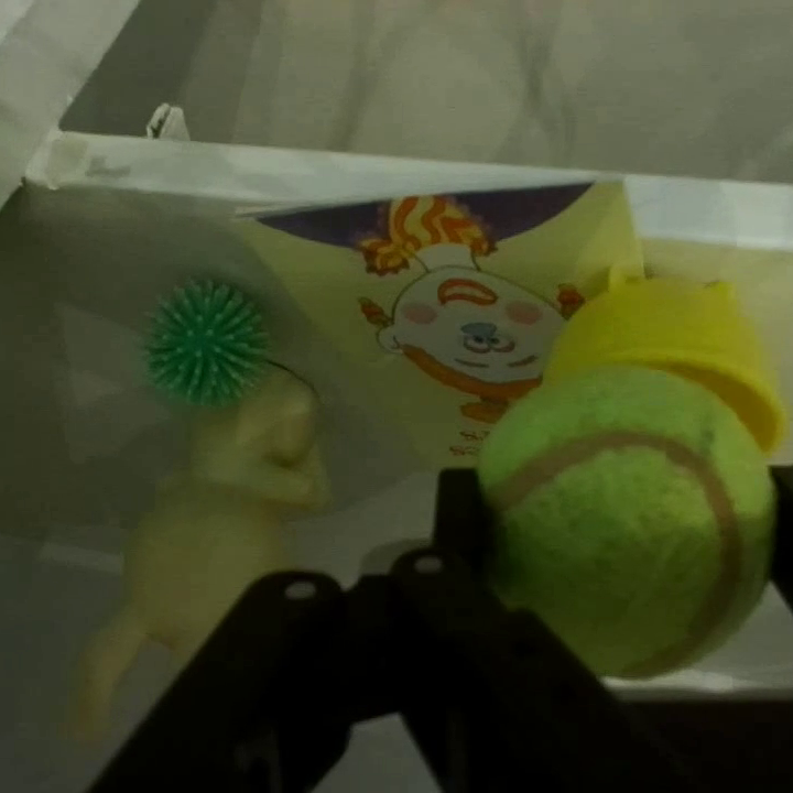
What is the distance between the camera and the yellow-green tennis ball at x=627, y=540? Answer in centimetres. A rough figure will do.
In this image, the depth of the yellow-green tennis ball at x=627, y=540 is roughly 14 centimetres.
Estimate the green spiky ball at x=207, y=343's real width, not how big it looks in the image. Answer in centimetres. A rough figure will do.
The real-world width of the green spiky ball at x=207, y=343 is close to 4 centimetres.
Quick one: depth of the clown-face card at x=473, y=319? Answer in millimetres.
The z-distance from the camera to the clown-face card at x=473, y=319 is 229 millimetres.
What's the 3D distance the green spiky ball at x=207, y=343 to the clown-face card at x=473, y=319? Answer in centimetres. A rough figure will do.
The estimated distance from the clown-face card at x=473, y=319 to the green spiky ball at x=207, y=343 is 8 centimetres.
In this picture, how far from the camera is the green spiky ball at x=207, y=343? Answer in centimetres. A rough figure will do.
Looking through the camera, the green spiky ball at x=207, y=343 is about 24 centimetres away.
